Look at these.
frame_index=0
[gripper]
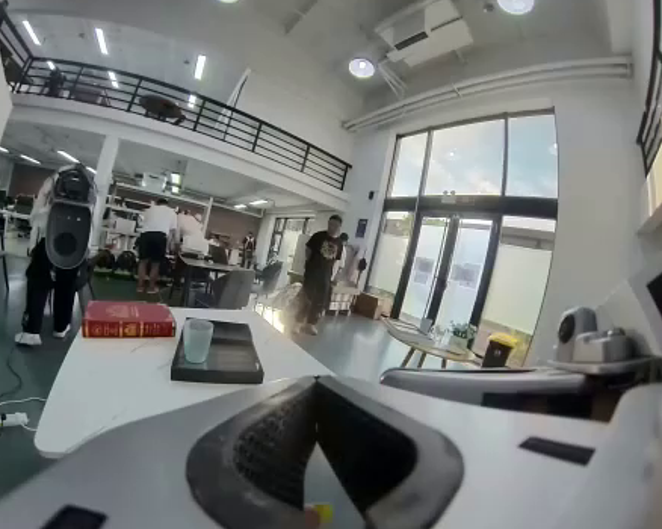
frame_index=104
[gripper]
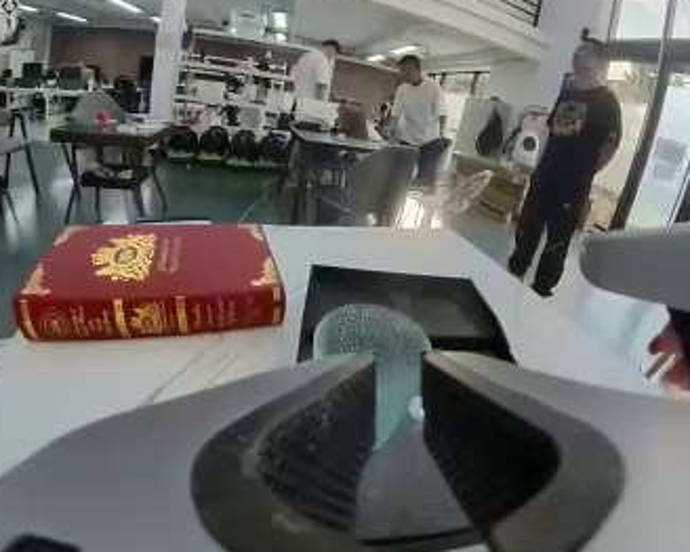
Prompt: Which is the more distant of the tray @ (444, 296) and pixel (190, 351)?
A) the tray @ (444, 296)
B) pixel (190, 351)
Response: A

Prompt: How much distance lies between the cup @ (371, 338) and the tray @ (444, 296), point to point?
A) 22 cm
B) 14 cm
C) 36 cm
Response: A

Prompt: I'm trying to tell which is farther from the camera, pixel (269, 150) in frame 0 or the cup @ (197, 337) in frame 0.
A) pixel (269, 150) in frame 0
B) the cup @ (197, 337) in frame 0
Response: A

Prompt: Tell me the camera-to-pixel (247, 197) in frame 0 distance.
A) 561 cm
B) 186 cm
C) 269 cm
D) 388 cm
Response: A

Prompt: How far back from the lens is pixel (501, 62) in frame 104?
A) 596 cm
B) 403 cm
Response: B

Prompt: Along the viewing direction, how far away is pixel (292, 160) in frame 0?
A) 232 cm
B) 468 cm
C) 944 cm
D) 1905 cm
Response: B

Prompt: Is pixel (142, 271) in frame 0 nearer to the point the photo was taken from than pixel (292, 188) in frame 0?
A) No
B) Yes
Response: B

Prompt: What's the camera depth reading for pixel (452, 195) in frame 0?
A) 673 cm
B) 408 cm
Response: B

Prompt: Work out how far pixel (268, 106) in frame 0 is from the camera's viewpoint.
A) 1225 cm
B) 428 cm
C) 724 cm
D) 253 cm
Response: B

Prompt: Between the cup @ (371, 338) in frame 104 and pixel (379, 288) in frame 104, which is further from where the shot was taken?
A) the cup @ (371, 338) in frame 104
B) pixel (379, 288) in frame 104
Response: B

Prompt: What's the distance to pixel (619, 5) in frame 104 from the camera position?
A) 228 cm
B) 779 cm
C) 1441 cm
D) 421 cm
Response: A

